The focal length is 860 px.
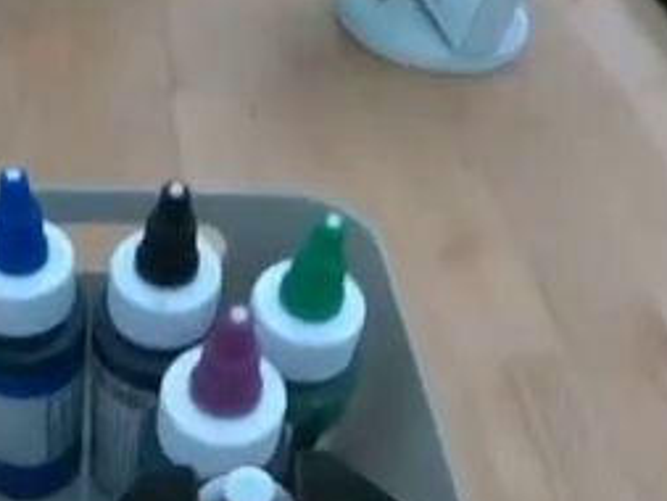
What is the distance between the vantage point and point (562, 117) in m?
0.46

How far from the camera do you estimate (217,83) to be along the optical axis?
430mm

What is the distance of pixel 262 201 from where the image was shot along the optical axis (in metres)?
0.23

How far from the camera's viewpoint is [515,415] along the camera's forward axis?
321 millimetres

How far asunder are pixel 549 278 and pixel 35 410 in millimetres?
234

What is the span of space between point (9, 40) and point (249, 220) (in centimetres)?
25.3

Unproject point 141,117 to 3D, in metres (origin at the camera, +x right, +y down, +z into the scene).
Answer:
(-0.090, -0.062, 0.398)

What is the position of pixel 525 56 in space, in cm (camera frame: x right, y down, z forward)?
(9.8, -10.2, 49.9)

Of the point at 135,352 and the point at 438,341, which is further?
the point at 438,341

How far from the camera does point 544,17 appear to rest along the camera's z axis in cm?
53.2

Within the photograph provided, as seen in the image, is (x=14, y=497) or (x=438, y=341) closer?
(x=14, y=497)

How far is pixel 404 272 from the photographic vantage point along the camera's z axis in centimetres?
36.1

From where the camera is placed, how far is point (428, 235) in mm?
381

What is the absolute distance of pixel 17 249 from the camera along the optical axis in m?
0.18

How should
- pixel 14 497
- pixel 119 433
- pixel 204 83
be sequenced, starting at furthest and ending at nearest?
pixel 204 83 → pixel 14 497 → pixel 119 433

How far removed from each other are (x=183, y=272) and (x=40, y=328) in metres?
0.04

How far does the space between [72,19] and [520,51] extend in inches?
9.46

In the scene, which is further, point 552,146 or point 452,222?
point 552,146

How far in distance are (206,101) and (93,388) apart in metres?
0.23

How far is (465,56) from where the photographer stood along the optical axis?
471mm

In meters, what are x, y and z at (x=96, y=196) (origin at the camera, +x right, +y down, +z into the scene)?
(-0.067, -0.016, 0.236)

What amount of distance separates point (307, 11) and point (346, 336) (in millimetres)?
333

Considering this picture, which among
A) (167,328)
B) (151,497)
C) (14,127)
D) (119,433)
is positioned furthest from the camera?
(14,127)
